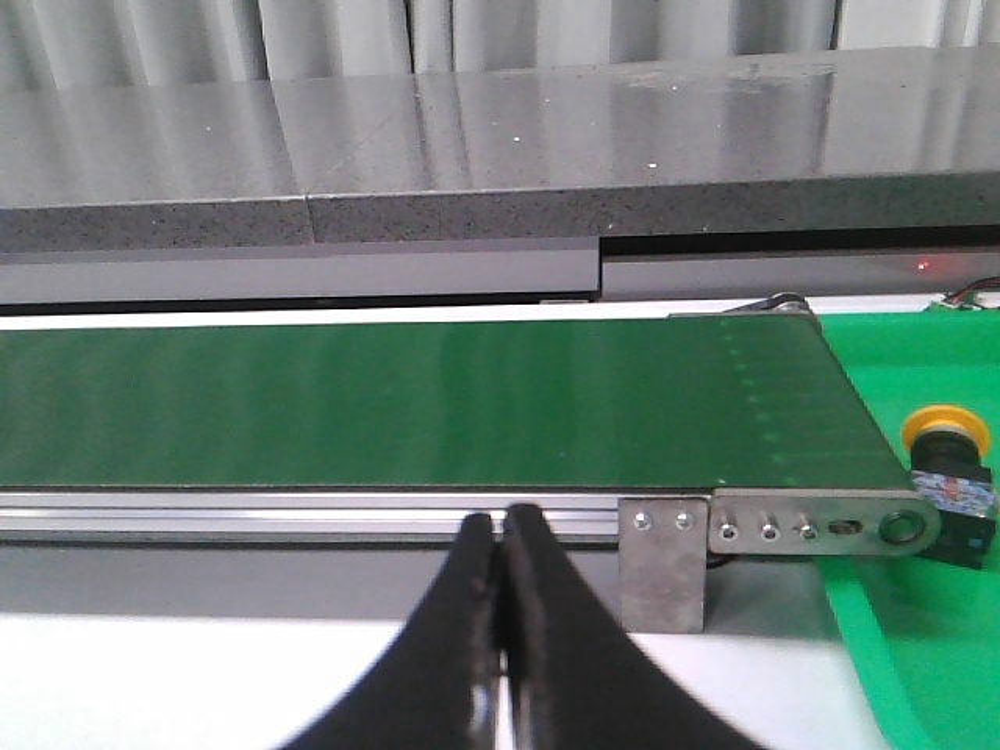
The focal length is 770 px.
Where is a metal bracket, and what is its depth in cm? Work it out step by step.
Position in the image: (663, 561)
Opposite edges: (619, 565), (707, 565)
Apparent size = 707 - 619 = 88 px
Physical size: about 3.4 cm
Depth = focal length * physical size / apparent size = 770 * 3.4 / 88 = 29.8 cm
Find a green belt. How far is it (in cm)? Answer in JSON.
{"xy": [389, 405], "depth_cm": 35.6}
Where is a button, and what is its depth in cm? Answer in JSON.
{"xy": [947, 461], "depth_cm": 35.5}
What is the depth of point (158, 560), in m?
0.38
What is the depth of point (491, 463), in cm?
31.3
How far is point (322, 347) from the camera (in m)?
0.41
